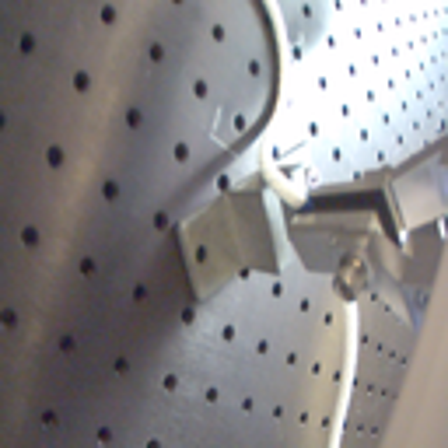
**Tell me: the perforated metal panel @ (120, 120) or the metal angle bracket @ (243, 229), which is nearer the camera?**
The perforated metal panel.

